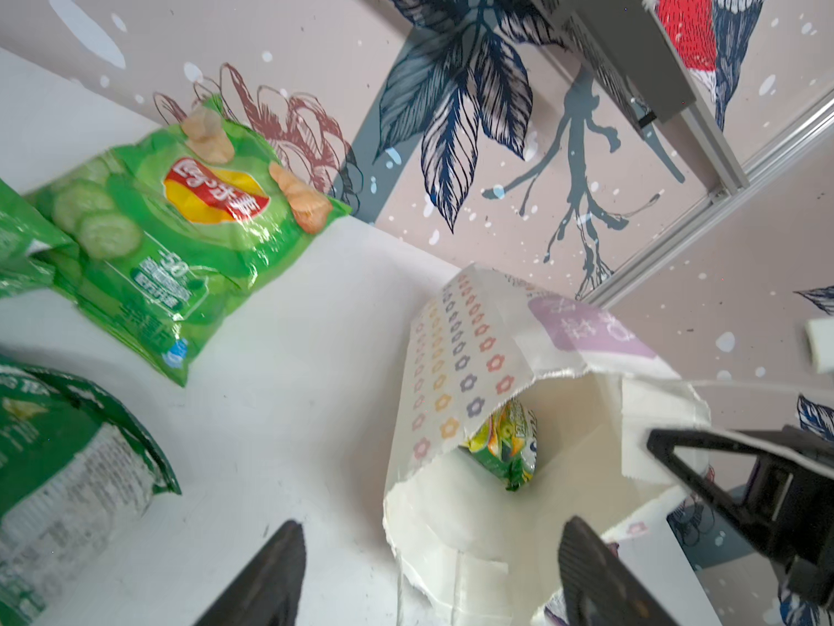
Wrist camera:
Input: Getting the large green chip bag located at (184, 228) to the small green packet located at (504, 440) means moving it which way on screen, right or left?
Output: right
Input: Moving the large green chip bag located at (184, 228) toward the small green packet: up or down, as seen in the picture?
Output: down
